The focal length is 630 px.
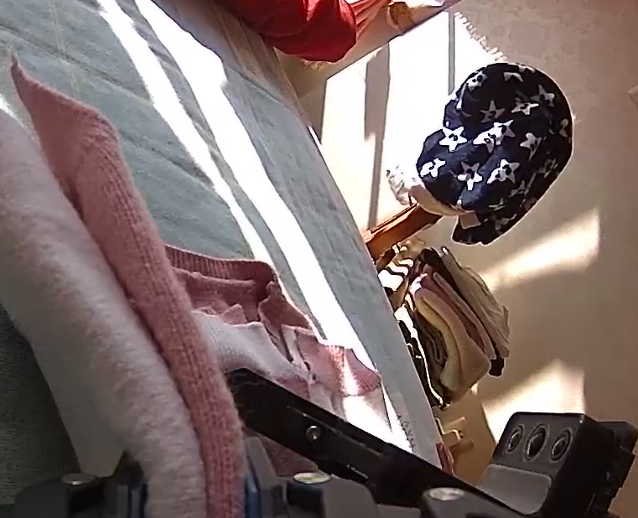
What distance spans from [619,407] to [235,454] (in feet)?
5.52

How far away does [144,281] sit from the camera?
12.3 cm

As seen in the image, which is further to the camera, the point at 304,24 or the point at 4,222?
the point at 304,24

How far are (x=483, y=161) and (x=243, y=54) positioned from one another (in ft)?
1.95

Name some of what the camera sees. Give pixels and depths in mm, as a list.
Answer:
- sweater (119, 274): 124 mm

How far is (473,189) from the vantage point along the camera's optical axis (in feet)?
4.00

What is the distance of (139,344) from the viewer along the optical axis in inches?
4.59

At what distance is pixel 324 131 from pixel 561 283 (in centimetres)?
92.1

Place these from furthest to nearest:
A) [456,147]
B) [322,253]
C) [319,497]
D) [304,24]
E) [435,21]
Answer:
[435,21], [456,147], [304,24], [322,253], [319,497]

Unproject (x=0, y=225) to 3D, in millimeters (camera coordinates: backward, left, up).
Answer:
(-114, 63, 7)

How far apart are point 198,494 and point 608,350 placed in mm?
1695

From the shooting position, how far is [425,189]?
126.2cm

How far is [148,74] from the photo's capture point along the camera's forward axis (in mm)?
485

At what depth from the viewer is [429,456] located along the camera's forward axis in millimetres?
695

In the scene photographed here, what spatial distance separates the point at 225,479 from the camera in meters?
0.11

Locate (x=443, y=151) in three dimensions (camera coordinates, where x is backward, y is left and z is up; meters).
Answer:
(-1.277, -0.264, 0.223)

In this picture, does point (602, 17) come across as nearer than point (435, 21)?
Yes

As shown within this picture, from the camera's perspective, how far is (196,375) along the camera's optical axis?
0.12 m
